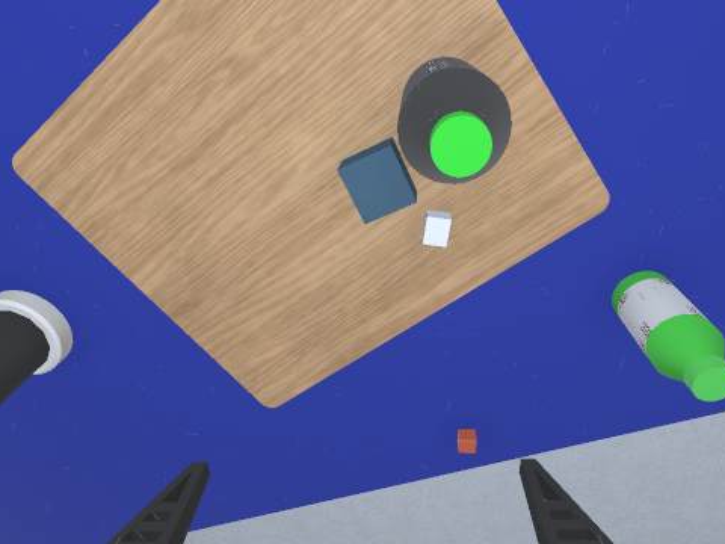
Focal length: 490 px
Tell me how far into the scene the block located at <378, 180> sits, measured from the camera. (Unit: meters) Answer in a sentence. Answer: Relative to the camera, the block located at <378, 180> sits at a depth of 0.384 m.
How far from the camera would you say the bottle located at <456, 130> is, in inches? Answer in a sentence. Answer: From the lens, the bottle located at <456, 130> is about 9.3 in away.
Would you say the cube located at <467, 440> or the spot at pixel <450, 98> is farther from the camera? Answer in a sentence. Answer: For the cube located at <467, 440> versus the spot at pixel <450, 98>, the deeper object is the cube located at <467, 440>.
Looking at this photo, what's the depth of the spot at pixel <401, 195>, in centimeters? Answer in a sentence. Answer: The spot at pixel <401, 195> lies at roughly 38.7 cm from the camera.
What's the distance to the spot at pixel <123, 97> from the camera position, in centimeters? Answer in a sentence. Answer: Looking through the camera, the spot at pixel <123, 97> is about 40.7 cm away.
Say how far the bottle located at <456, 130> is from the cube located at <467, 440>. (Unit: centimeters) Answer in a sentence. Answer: The distance of the bottle located at <456, 130> from the cube located at <467, 440> is about 37.7 cm.
